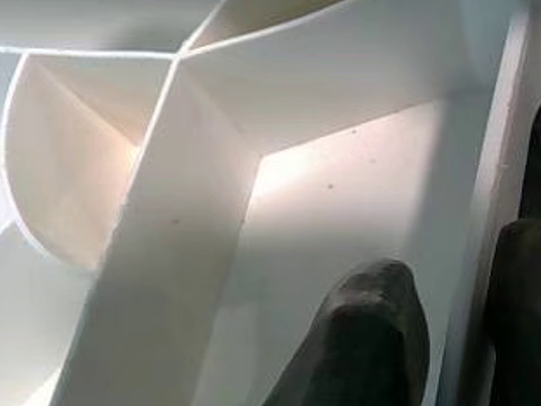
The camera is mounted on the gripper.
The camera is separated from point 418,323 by 83 millimeters.
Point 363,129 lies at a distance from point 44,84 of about 64 millimeters.
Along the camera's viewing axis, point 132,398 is 125 millimeters out.
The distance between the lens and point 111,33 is 187 millimeters.
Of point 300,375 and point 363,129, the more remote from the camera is point 363,129.
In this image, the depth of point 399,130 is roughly 144 millimeters.
